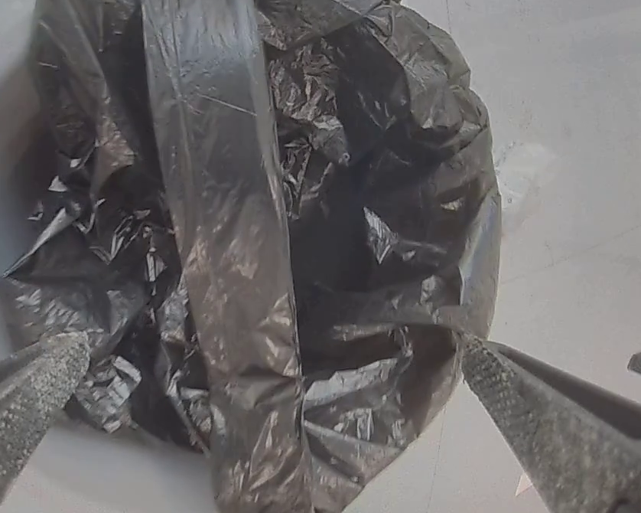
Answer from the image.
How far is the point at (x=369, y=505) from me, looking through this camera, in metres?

about 0.530 metres

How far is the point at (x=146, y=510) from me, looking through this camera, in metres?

about 0.407 metres

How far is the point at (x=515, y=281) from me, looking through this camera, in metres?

about 0.529 metres

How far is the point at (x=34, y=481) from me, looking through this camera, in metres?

about 0.339 metres

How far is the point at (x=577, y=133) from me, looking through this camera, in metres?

about 0.529 metres

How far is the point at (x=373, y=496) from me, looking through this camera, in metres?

about 0.528 metres

